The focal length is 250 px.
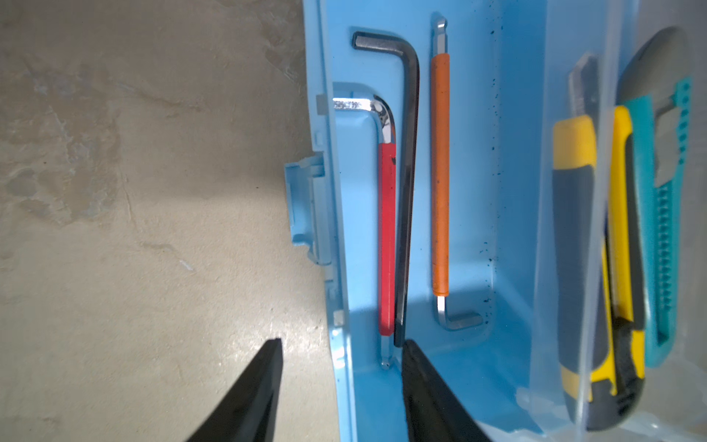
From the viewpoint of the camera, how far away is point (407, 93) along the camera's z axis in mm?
167

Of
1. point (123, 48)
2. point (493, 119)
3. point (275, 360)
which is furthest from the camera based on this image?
point (493, 119)

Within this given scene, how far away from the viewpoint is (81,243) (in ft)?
0.47

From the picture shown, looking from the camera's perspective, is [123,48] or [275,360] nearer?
[275,360]

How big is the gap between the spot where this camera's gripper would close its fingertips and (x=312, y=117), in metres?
0.08

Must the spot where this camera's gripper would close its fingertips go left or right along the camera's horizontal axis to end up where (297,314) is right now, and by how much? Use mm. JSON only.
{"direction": "left", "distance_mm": 30}

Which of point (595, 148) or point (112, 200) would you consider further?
point (112, 200)

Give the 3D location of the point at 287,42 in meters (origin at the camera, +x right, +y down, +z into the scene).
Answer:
(-0.032, -0.098, 0.152)

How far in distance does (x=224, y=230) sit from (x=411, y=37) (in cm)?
17.0

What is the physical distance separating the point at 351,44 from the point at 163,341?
0.21m

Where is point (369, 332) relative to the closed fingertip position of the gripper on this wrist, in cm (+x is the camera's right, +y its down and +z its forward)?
(2.3, 3.2, 9.2)

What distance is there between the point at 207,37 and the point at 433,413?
0.19m

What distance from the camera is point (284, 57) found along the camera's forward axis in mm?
153

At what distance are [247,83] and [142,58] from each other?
5.6 cm

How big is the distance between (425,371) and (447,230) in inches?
4.97

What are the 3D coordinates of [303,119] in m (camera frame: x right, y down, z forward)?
(-0.023, -0.057, 0.160)

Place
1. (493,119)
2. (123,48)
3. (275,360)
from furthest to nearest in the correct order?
(493,119)
(123,48)
(275,360)

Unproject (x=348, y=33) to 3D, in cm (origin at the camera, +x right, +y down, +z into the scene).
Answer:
(0.5, -10.5, 15.4)

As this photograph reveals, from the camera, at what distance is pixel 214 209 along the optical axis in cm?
15.5

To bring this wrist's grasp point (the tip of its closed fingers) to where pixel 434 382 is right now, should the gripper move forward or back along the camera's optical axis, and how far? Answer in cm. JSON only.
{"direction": "back", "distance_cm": 2.4}

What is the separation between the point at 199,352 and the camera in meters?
0.16

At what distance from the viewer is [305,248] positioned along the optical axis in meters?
0.17

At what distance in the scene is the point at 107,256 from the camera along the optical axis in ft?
0.48

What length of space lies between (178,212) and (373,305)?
5.60 inches

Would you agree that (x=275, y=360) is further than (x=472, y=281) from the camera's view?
No

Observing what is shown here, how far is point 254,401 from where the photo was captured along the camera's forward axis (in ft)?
0.22

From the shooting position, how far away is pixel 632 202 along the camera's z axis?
10.8cm
